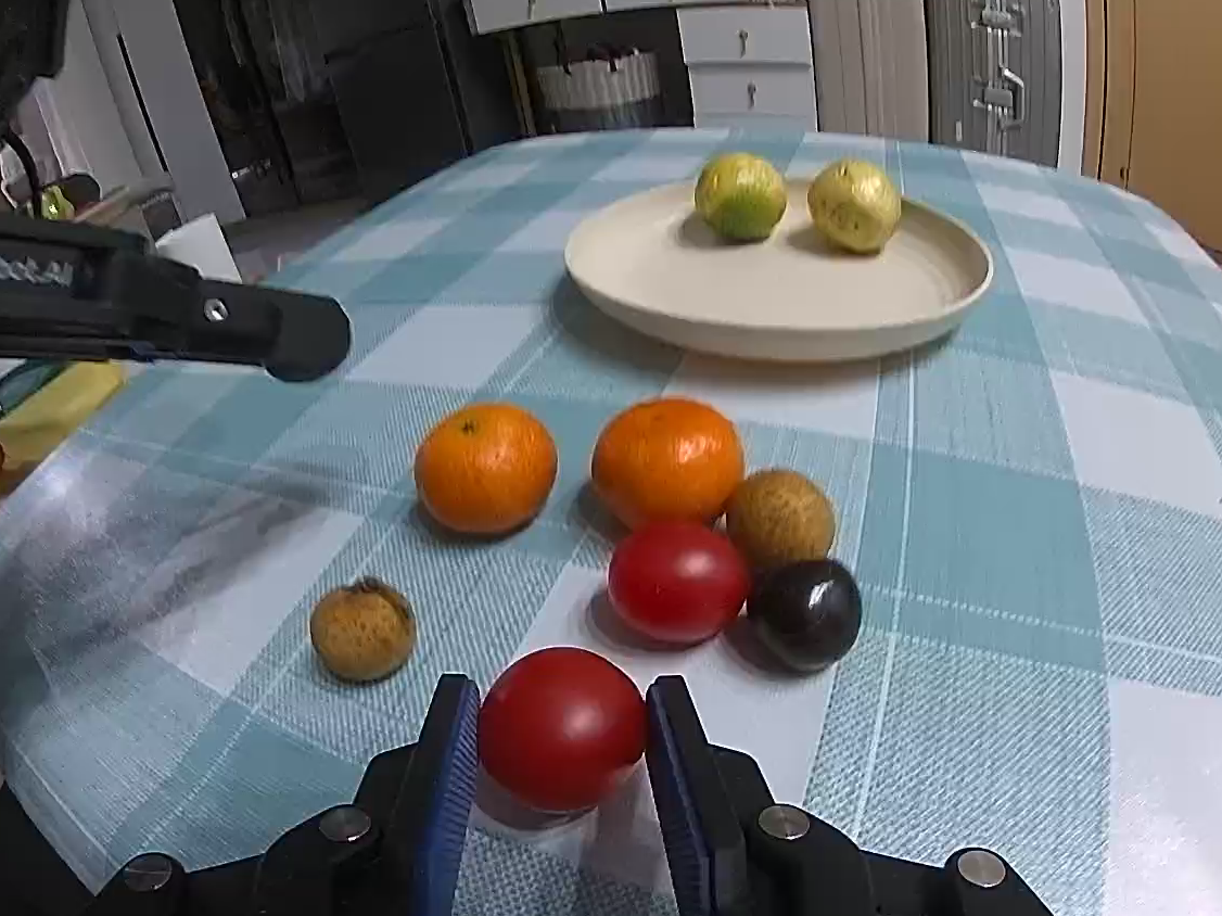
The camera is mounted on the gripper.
- From where this photo was taken, how far away is the smooth red tomato at pixel 561,723? A rough figure will do. Write numbers in words.
- Four inches
- The blue-checked cloth at pixel 1116,542 from the smooth red tomato at pixel 561,723, distance? A rough figure will do. Write numbers in words.
- Seven inches
- i wonder if the smooth red tomato at pixel 561,723 is wider than 3 inches
- No
